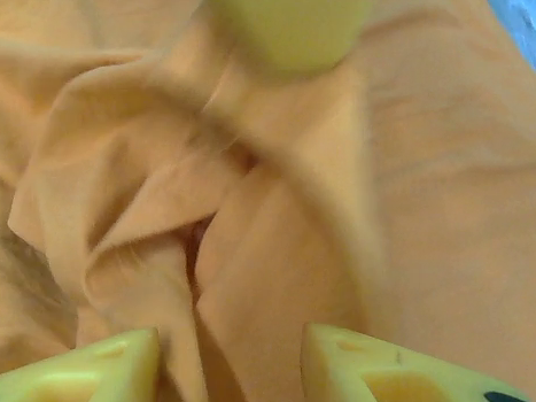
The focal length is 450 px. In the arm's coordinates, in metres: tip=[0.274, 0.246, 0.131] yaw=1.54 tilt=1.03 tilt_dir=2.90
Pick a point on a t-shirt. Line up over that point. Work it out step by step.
T-shirt: at (145, 234)
Spot straight below the gripper: (144, 400)
Offset right in the picture ≈ -0.016 m
Offset up in the picture ≈ 0.037 m
Picture right, in the arm's axes = (cos(yaw), sin(yaw)) = (cos(1.54), sin(1.54)) = (0.031, 1.000)
Picture up, in the arm's axes = (-sin(yaw), cos(yaw)) = (-1.000, 0.031)
Move = offset right · picture right + offset up · picture up = -0.016 · (0.031, 1.000) + 0.037 · (-1.000, 0.031) = (-0.037, -0.015) m
New position = tip + move = (0.274, 0.246) + (-0.037, -0.015) = (0.237, 0.231) m
Distance to move = √((-0.037)² + (-0.015)²) = 0.040 m
Lined up already (within 0.02 m)? 0.040 ≥ 0.02, so no
